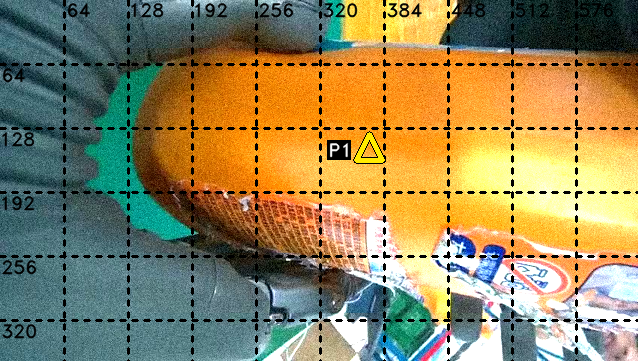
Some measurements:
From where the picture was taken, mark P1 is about 3.5 in away.
